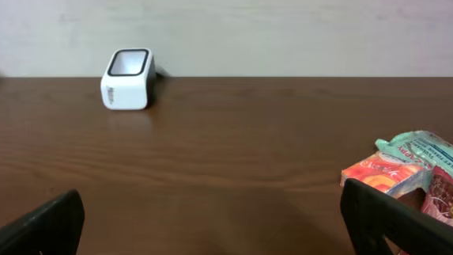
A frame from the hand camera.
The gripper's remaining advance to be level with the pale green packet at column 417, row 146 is 21 centimeters.
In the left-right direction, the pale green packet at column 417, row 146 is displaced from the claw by 27 centimeters right.
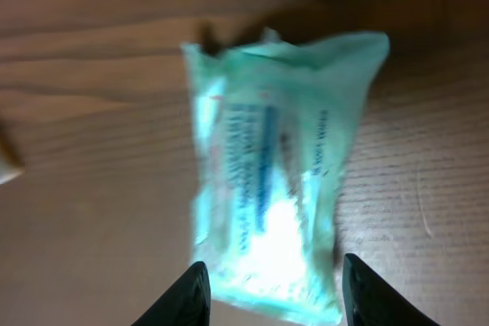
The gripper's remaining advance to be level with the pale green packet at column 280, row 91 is 4 centimeters.
